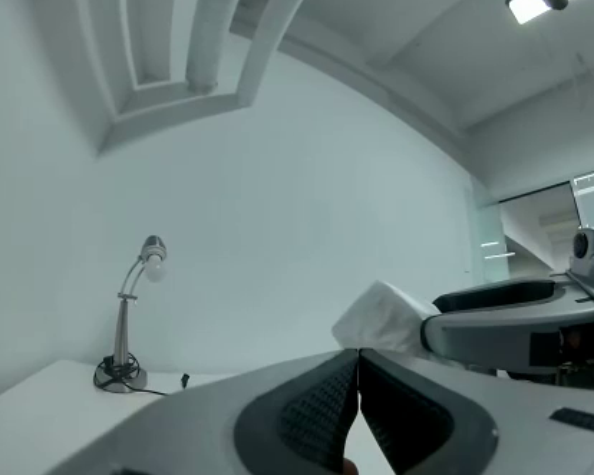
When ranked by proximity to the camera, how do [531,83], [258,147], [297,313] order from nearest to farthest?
[297,313] < [258,147] < [531,83]

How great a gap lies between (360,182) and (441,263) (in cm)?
81.5

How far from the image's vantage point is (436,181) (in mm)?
1424

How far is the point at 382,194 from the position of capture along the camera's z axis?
1.160 metres

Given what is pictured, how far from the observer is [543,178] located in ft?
4.420

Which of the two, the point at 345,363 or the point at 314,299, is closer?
the point at 345,363

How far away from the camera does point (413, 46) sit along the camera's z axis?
1488mm

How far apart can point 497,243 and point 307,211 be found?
2.092 m

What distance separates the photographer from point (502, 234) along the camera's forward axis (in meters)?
1.667

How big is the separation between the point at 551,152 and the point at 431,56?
1727mm

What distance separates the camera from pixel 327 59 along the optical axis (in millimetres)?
1451

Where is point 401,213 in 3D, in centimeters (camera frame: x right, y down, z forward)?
(61.6, -15.3, 119.3)

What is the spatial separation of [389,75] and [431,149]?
90.0 cm

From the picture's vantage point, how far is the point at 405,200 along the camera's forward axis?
1.231 meters

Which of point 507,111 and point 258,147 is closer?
point 258,147

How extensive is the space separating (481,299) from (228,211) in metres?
0.847

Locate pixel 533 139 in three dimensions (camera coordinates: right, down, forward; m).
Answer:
(2.585, -1.203, 1.420)

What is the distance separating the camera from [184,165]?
82.4 centimetres

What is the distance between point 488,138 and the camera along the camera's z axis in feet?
6.212

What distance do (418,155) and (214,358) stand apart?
1714 millimetres

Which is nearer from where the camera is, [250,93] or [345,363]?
[345,363]

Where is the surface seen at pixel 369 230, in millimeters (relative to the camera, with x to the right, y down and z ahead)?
(371, -39, 1078)

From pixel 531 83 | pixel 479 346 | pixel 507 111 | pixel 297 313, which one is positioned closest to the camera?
pixel 479 346
